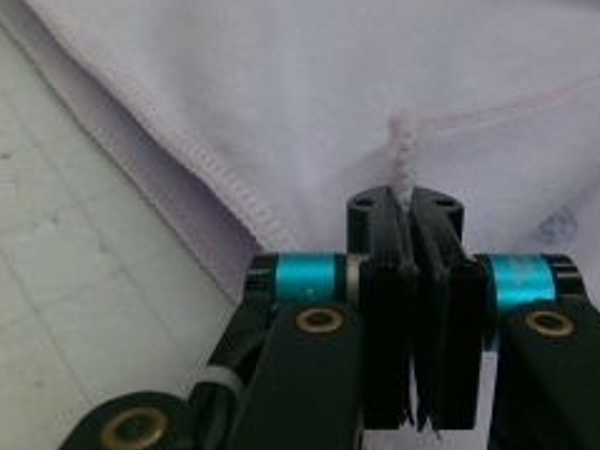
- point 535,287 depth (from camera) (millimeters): 78
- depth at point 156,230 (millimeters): 138
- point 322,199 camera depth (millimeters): 159
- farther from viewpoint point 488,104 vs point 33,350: point 488,104
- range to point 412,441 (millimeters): 99
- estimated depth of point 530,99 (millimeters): 208
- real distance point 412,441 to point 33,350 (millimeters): 78
